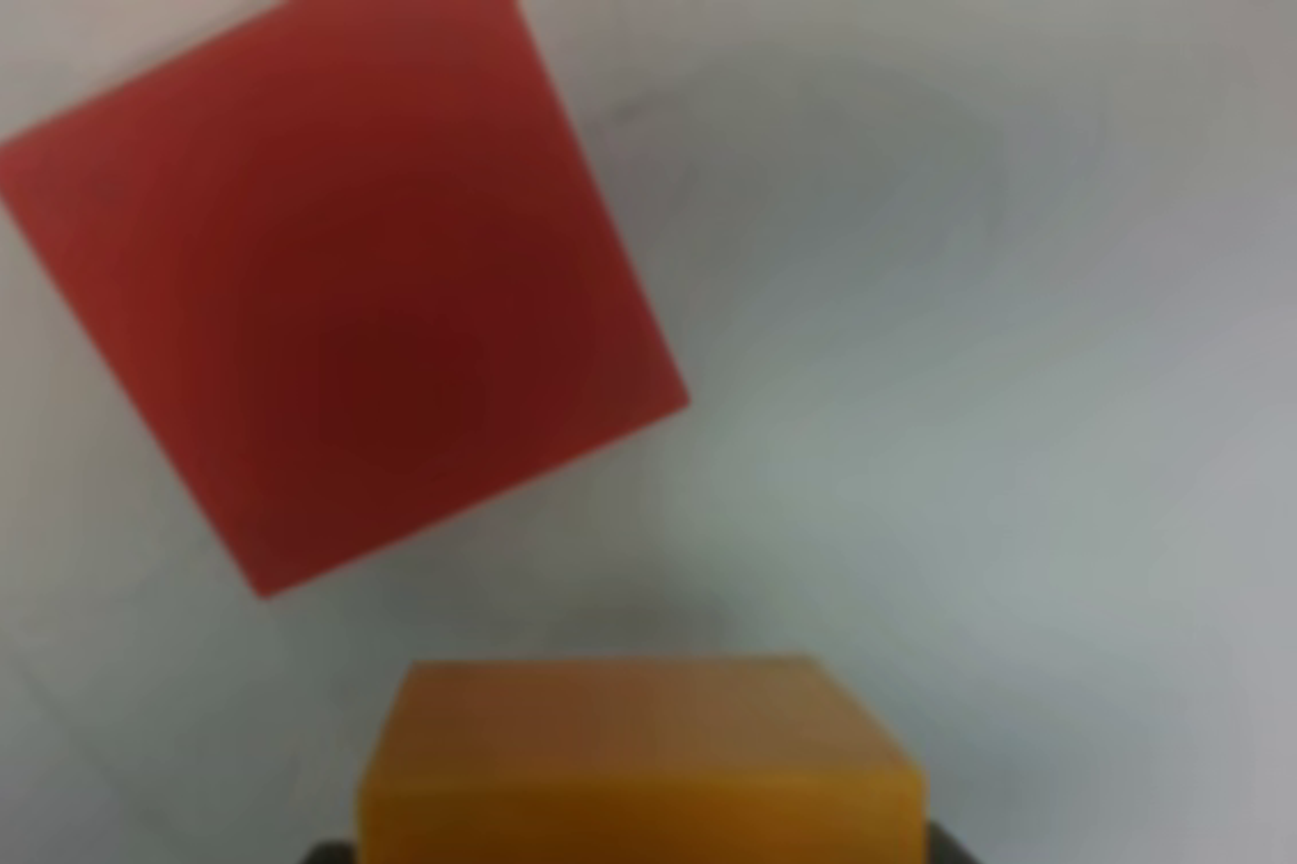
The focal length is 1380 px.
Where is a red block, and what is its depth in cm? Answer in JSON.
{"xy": [324, 312], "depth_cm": 10.7}
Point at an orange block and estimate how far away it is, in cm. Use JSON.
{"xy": [638, 862], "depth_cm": 10.1}
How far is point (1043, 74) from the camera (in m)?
0.145
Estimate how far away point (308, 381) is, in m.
0.110
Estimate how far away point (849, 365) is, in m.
0.157
